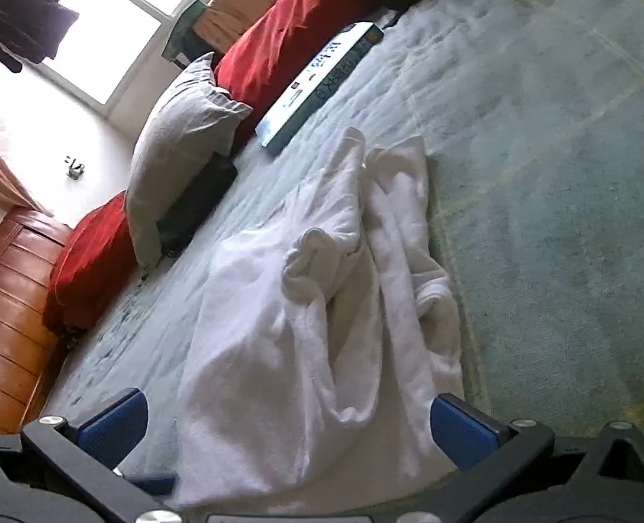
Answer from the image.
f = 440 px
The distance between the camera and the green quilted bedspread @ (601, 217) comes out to 0.167 meters.
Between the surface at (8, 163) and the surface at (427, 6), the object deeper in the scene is the surface at (8, 163).
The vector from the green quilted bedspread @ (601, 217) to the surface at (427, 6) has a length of 0.501 meters.
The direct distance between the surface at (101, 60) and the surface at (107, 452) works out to 3.014 meters.
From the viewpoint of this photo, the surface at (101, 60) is 2.411 meters away.
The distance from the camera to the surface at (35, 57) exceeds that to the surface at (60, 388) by 0.561 meters.
